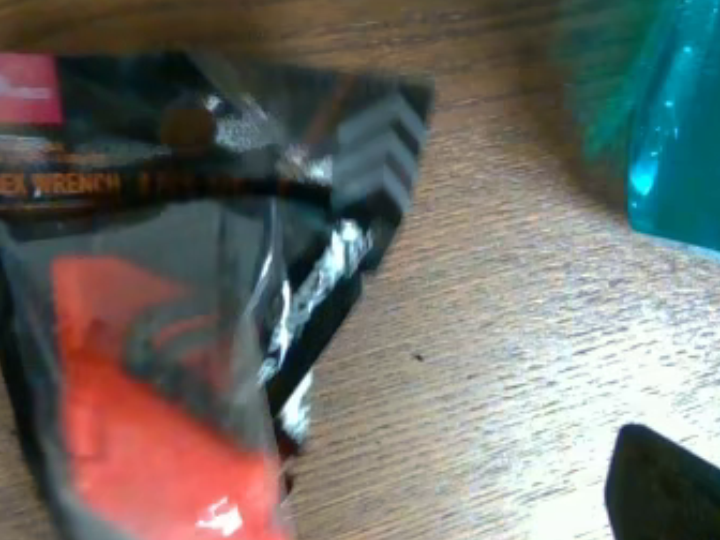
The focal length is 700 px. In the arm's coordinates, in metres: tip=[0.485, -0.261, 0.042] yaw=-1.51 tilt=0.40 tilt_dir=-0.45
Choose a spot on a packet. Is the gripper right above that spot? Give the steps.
Packet: pixel (181, 181)
Spot straight below the gripper: (247, 358)
Error right in the picture ≈ -0.014 m
Error up in the picture ≈ 0.038 m
Picture right, in the arm's axes = (cos(yaw), sin(yaw)) = (cos(-1.51), sin(-1.51)) = (0.061, -0.998)
Picture up, in the arm's axes = (-sin(yaw), cos(yaw)) = (0.998, 0.061)
Move = error right * picture right + error up * picture up = -0.014 * (0.061, -0.998) + 0.038 * (0.998, 0.061) = (0.037, 0.016) m
New position = tip + move = (0.485, -0.261) + (0.037, 0.016) = (0.522, -0.245) m
Distance to move = sqrt(0.037^2 + 0.016^2) = 0.040 m
Lined up (within 0.02 m)? 0.040 >= 0.02, so no
